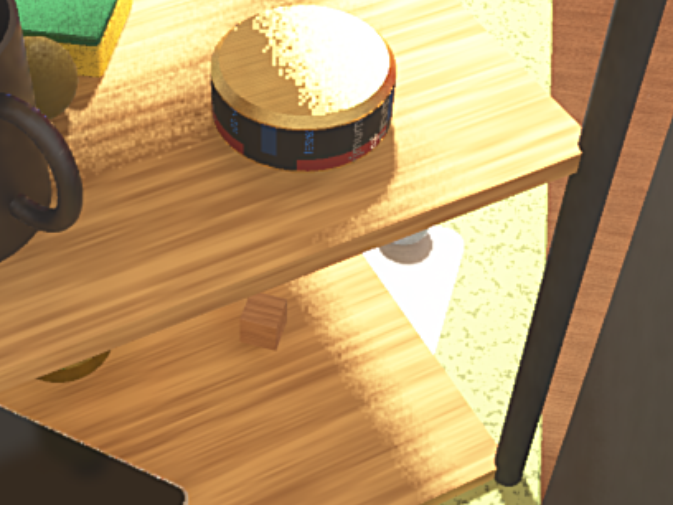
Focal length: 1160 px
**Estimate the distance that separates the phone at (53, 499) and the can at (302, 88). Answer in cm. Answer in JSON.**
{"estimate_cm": 34.2}

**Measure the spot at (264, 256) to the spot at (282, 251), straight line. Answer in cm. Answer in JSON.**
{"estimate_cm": 0.8}

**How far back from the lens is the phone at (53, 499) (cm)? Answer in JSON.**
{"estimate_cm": 71.3}

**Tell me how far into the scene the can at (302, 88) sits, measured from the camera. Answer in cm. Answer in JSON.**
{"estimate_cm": 50.7}

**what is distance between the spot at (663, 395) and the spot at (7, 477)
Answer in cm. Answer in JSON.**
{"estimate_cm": 62.5}

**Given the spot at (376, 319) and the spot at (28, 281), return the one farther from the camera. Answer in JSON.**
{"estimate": "spot at (376, 319)"}

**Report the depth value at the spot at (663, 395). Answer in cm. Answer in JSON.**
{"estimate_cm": 109.3}

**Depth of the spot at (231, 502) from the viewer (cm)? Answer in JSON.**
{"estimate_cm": 72.7}

